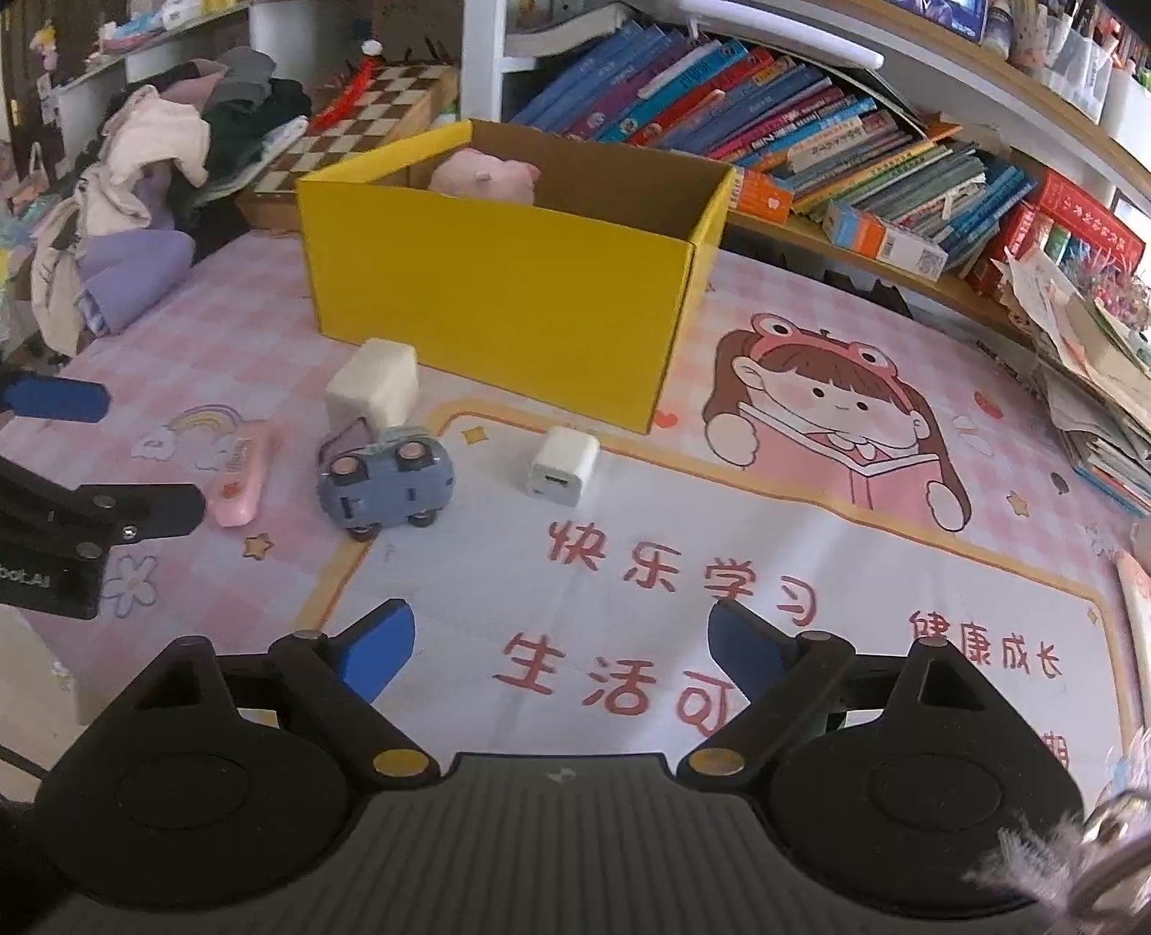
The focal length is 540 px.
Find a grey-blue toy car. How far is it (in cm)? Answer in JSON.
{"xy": [389, 479], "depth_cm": 22.4}
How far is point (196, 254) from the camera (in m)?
0.43
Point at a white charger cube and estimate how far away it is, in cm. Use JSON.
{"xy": [563, 467], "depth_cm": 25.1}
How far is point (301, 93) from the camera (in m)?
0.53
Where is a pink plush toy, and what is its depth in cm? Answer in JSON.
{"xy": [486, 177], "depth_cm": 33.1}
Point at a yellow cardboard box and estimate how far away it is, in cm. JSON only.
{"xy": [504, 303], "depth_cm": 27.4}
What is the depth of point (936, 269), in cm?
46.5
